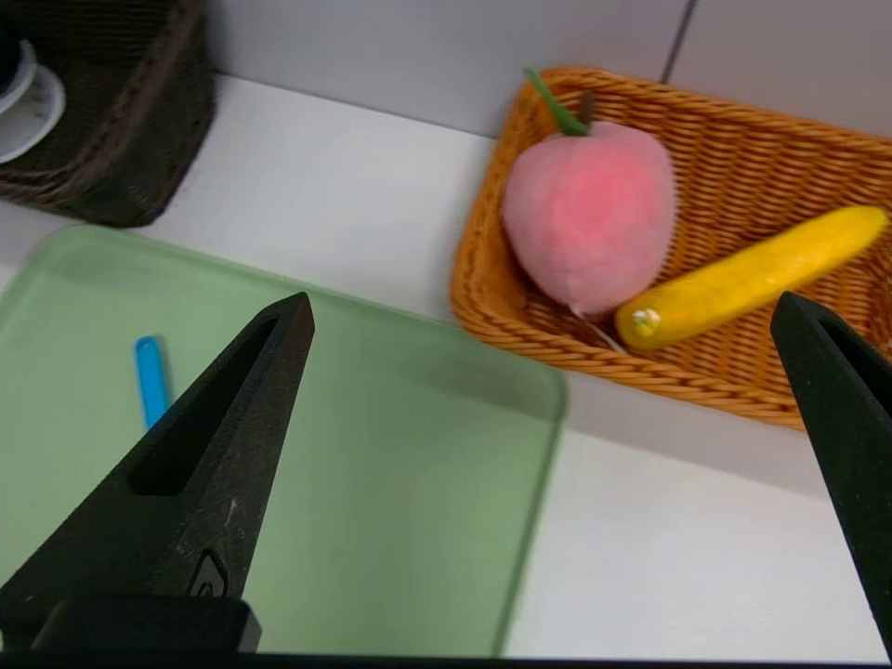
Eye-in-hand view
### I'd like to know the width of the long yellow banana. Use a full sentence.
The long yellow banana is roughly 3.8 cm across.

